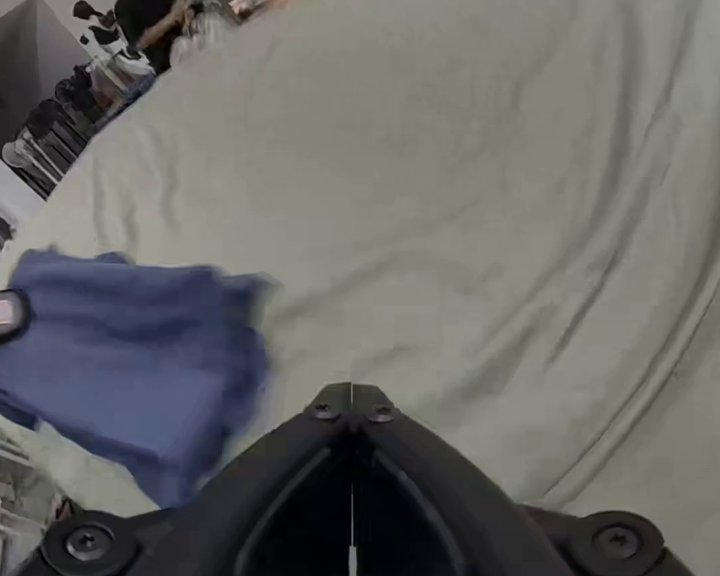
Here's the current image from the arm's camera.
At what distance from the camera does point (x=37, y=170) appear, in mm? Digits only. 3202
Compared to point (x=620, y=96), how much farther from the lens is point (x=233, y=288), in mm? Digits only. 75
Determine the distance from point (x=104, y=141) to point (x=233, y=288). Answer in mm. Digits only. 993
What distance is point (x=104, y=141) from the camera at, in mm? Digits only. 882
